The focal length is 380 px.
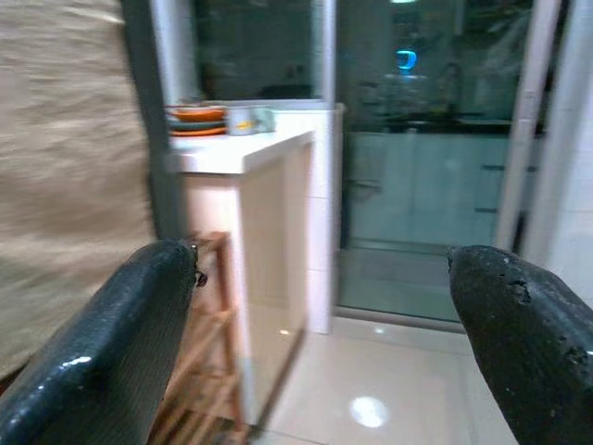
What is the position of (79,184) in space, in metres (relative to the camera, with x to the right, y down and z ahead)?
(-0.279, -0.043, 0.482)

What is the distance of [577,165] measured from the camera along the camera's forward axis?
94.0 cm

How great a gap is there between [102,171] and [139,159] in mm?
75

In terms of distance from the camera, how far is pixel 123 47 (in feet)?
1.752

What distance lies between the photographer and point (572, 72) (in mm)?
944

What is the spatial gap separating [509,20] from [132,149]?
39.64 inches

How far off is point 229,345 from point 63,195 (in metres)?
0.529

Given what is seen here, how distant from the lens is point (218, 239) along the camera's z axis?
76.7 cm

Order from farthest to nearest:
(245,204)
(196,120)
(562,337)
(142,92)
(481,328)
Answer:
(196,120), (245,204), (142,92), (481,328), (562,337)

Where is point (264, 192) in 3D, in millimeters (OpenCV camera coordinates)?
(-74, -60, 890)

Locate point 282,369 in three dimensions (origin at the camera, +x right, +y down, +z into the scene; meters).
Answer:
(-0.041, 0.456, 1.125)

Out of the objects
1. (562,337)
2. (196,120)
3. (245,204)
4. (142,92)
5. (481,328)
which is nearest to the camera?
(562,337)

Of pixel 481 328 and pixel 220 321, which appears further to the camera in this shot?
pixel 220 321

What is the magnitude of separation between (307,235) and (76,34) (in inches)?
32.16

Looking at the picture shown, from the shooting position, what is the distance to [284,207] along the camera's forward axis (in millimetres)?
995

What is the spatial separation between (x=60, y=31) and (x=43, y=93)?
0.261ft

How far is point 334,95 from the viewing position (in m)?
1.110

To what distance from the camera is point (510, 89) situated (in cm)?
103.4

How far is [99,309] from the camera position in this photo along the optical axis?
0.210ft

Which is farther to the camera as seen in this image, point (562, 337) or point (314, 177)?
point (314, 177)

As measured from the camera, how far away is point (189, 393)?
811 millimetres

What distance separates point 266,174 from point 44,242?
1.682 feet

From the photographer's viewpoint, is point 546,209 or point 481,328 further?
point 546,209
